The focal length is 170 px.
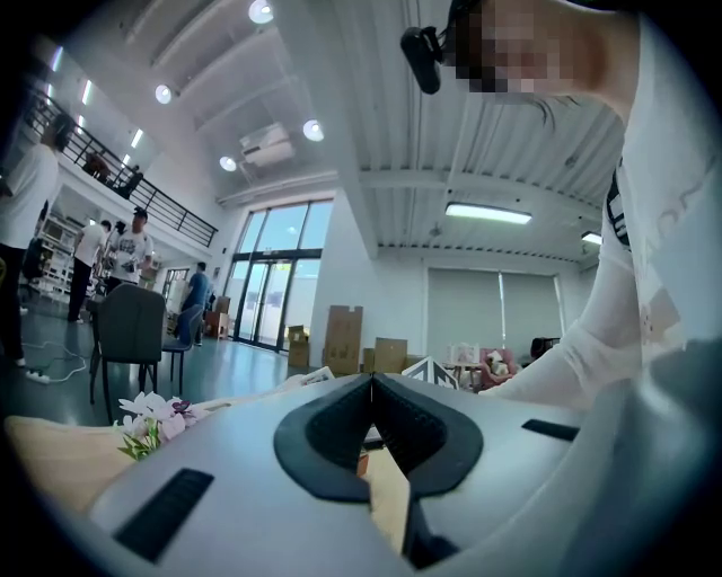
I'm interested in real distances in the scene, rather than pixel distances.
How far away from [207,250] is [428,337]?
6890mm

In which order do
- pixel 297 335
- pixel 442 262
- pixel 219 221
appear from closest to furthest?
pixel 297 335 → pixel 442 262 → pixel 219 221

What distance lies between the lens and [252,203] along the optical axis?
4.776 metres

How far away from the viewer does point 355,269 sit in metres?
3.619

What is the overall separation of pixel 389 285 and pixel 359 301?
27.89 inches

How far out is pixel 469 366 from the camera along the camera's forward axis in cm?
212.6

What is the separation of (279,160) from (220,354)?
508.0cm

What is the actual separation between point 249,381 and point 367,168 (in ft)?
10.099

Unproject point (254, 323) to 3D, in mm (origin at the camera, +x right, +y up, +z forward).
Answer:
(-2769, -914, 3819)

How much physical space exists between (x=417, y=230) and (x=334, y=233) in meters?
1.926

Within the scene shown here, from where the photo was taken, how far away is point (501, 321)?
121.55 inches

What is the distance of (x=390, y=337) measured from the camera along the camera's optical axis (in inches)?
127.74

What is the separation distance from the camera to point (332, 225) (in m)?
3.937

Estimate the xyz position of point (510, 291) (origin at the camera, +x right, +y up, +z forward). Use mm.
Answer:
(3327, -78, 3184)

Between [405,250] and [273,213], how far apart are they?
14.026ft

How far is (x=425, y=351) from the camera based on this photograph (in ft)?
10.233

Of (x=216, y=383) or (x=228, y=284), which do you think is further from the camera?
(x=228, y=284)

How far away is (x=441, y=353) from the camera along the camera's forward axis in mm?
3133

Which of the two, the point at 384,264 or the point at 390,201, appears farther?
the point at 384,264

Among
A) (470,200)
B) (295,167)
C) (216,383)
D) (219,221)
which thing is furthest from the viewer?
(219,221)

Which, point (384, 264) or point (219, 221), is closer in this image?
point (384, 264)

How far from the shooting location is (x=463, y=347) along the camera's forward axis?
224.2 cm

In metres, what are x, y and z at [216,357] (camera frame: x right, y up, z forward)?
(-2.541, -1.204, 2.256)
